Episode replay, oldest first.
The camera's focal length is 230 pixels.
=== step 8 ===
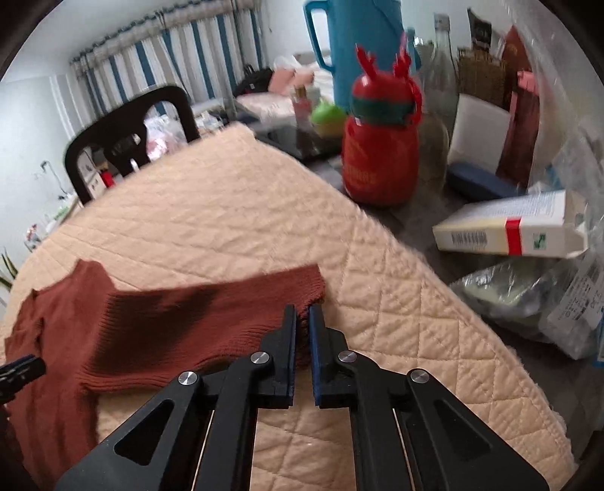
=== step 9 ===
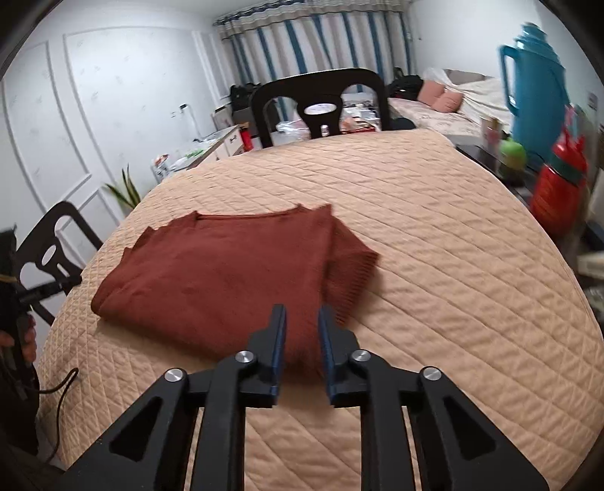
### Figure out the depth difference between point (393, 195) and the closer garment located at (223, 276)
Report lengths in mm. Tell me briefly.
Depth difference is 67mm.

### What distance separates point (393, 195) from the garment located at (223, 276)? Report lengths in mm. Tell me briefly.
Straight line: 241mm.

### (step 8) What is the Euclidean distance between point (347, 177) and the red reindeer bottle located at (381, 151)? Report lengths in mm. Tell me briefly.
About 51mm, straight-line.

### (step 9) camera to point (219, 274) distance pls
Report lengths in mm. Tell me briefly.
It's about 232mm away.

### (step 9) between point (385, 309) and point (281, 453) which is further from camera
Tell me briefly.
Probably point (385, 309).

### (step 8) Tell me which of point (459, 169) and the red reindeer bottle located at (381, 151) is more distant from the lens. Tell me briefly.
It's point (459, 169).

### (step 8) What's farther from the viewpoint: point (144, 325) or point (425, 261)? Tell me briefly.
Point (425, 261), it's more distant.

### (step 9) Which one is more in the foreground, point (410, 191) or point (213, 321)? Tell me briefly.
Pretty sure it's point (213, 321).

